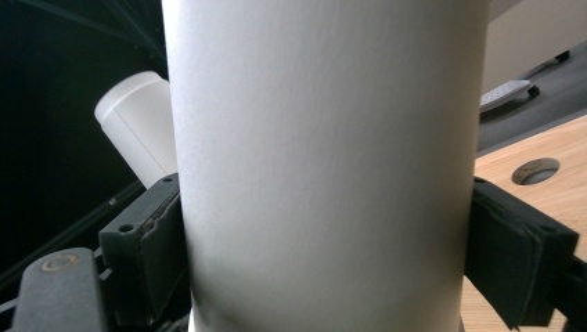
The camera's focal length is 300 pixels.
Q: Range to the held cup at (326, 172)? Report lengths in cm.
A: I'd say 5.5cm.
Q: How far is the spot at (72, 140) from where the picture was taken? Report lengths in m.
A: I'd estimate 1.290m.
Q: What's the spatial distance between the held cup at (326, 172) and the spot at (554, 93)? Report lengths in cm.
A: 200.5cm
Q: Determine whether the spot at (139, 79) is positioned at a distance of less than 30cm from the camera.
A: yes
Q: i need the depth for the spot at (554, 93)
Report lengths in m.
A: Looks like 1.516m.
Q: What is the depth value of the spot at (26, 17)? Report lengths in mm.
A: That's 1398mm.
